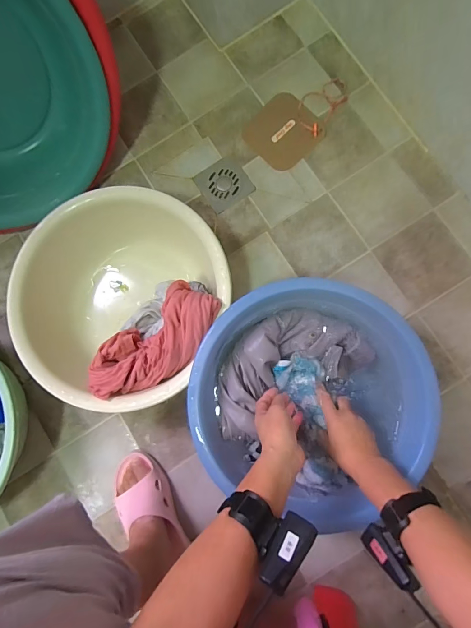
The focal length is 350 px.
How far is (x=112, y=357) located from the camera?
606mm

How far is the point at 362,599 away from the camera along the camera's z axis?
2.050 feet

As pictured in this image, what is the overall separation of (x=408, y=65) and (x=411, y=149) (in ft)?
0.49

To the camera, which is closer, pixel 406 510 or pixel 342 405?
pixel 406 510

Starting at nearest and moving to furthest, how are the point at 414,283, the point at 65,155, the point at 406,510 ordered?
the point at 406,510 < the point at 414,283 < the point at 65,155

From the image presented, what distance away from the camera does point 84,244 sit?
0.66 meters

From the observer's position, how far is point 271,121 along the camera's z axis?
2.448ft

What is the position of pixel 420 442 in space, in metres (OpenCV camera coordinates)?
(0.266, 0.185, 0.498)

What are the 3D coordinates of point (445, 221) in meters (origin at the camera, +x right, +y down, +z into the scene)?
(0.416, -0.183, 0.686)

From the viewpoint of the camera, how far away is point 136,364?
58.4 cm

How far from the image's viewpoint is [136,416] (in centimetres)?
69.7

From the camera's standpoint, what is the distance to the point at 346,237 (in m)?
0.70

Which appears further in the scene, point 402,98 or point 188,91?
point 188,91

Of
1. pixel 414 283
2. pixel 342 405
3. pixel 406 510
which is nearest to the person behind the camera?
pixel 406 510

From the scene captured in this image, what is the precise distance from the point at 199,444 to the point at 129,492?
23.1 centimetres

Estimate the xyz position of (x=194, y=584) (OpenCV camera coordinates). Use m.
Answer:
(-0.037, 0.244, 0.313)

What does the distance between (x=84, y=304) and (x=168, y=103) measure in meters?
0.49

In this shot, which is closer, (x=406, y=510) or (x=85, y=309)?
(x=406, y=510)

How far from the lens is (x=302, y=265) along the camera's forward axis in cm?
70.8

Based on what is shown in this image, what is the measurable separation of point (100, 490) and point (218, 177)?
0.69 m

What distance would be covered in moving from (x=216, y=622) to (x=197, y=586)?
3.1 centimetres

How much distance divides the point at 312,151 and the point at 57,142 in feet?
1.81

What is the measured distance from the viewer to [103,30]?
22.83 inches
